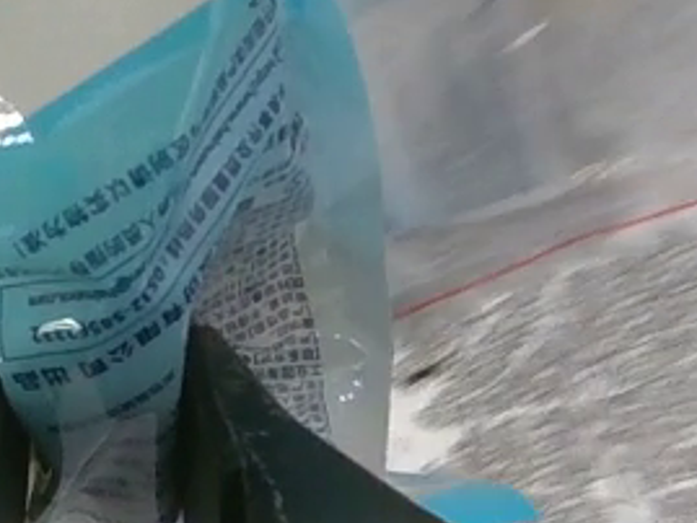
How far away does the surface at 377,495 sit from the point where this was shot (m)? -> Depth: 0.092 m.
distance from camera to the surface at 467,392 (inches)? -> Roughly 11.3 in.
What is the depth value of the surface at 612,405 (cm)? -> 30.1 cm, roughly.
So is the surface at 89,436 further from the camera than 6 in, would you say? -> No.
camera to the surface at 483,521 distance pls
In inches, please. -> 11.9 in from the camera.
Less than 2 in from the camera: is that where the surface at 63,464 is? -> No.
